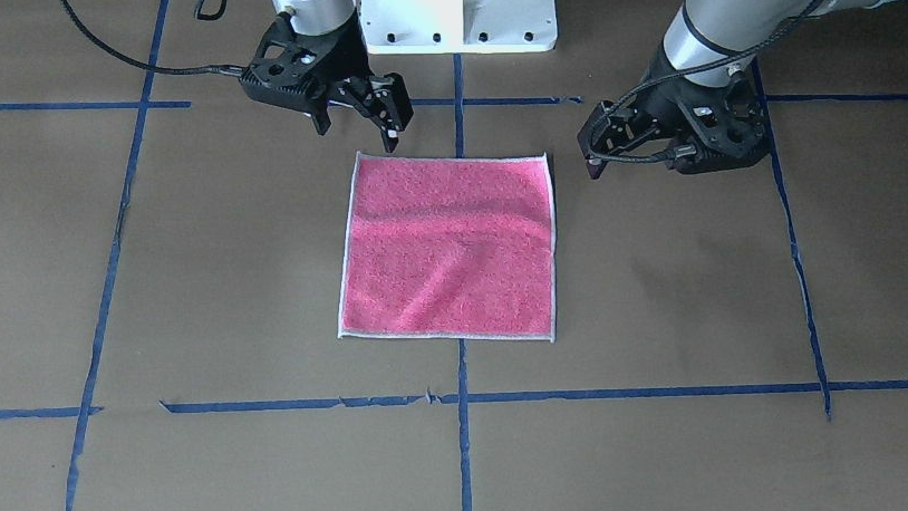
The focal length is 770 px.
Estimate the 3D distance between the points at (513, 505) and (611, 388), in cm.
16.7
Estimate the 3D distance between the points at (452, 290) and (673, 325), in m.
0.257
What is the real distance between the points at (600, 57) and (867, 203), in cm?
39.3
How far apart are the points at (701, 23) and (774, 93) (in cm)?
46.3
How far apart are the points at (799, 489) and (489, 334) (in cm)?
37.1
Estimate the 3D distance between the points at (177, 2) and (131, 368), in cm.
52.2
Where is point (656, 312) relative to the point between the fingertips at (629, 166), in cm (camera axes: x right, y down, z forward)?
4.0, 15.7, 6.4
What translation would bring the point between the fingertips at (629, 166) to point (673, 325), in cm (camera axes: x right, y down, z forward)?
5.9, 17.1, 6.2
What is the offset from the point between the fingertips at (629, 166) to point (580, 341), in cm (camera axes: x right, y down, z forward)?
-4.8, 19.0, 4.8
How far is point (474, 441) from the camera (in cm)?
81.7
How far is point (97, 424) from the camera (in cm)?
81.0
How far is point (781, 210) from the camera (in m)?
0.958
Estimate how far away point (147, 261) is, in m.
0.885
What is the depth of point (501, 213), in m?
0.922
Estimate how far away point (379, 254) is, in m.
0.900
